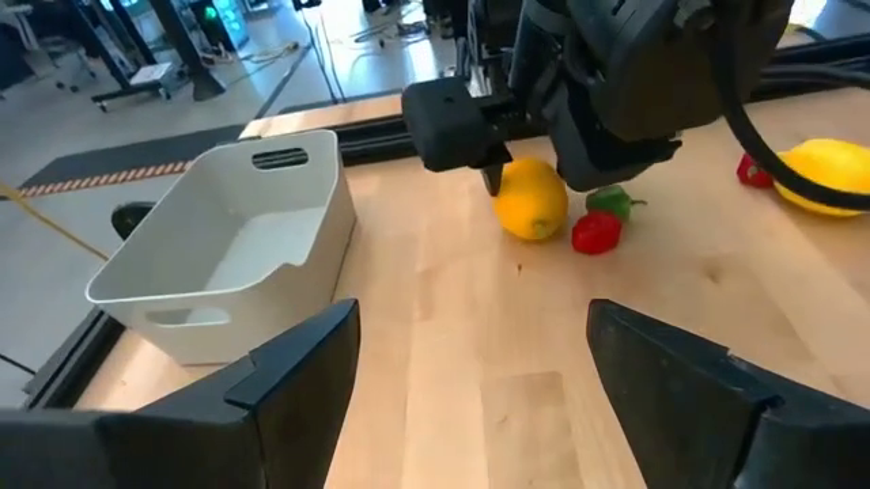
The gripper lines up with the lemon at pixel (530, 203) by moving to the right.
Best lateral move for the gripper to clear the red pepper at pixel (596, 231): left.
